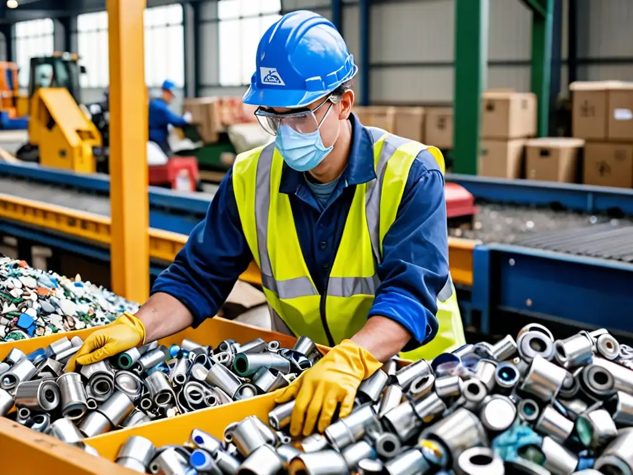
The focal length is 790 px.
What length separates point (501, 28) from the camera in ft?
49.0

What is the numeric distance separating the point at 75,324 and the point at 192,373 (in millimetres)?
842

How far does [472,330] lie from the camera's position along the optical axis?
4.27m

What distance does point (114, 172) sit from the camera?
4504mm

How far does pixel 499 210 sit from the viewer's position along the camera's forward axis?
6496mm

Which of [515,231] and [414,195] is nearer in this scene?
[414,195]

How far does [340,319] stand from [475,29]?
5160mm

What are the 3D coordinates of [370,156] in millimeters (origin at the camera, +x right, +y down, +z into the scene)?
(163, -245, 2395)

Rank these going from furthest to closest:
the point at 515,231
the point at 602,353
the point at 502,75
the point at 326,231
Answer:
the point at 502,75, the point at 515,231, the point at 326,231, the point at 602,353

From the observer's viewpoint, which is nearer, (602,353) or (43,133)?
(602,353)

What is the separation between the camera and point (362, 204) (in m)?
2.37

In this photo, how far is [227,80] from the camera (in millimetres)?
20734

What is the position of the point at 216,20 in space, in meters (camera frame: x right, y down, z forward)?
(-2.62, -5.70, 20.83)

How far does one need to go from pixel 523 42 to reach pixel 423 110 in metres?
3.60

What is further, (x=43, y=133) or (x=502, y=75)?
(x=502, y=75)

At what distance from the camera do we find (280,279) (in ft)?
8.20

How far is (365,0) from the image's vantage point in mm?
16547

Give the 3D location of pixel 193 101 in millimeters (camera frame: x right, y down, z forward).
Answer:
(-1965, -2173, 12711)

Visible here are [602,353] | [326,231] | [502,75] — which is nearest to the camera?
[602,353]

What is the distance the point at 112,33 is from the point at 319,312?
242cm

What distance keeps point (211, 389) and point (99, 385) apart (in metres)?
0.30

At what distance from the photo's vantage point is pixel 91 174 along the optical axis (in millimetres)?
8070

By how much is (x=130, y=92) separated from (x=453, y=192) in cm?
269
